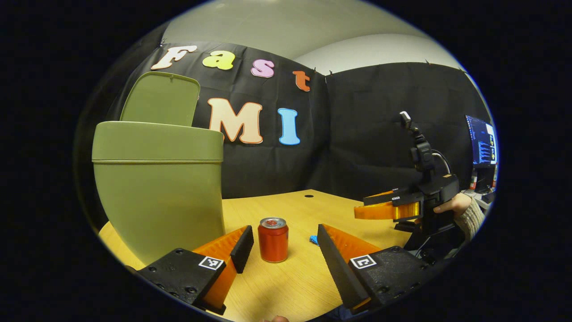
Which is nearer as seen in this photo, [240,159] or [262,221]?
[262,221]

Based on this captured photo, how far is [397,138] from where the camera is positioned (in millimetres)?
745

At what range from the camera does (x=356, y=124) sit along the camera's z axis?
946 mm

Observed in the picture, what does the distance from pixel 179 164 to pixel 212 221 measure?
0.10 meters

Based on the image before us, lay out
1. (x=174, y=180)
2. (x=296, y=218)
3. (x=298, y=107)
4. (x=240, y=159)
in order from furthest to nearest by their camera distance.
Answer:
(x=298, y=107) → (x=240, y=159) → (x=296, y=218) → (x=174, y=180)

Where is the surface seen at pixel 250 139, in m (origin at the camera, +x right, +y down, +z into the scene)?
(-0.197, -0.149, 0.777)

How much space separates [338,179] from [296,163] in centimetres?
36.8

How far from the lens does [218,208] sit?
167 millimetres

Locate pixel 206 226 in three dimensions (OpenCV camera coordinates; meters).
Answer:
(-0.107, 0.097, 0.151)

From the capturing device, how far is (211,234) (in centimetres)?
15.6

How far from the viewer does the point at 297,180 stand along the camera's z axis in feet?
3.08

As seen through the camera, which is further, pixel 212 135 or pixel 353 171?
pixel 353 171

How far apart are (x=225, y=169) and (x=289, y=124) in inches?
20.99

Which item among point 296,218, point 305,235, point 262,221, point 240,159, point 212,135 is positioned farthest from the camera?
point 240,159

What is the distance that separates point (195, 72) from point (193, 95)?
2.051ft

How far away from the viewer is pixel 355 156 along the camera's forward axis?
0.95m

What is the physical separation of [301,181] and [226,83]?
0.89m

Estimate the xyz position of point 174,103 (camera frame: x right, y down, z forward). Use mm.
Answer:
(-243, -145, 211)

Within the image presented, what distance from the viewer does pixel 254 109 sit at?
0.79 m

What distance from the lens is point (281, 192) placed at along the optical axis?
87.6cm

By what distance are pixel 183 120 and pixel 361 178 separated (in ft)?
3.44

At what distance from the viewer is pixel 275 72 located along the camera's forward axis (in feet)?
2.91

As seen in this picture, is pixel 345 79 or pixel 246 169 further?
pixel 345 79
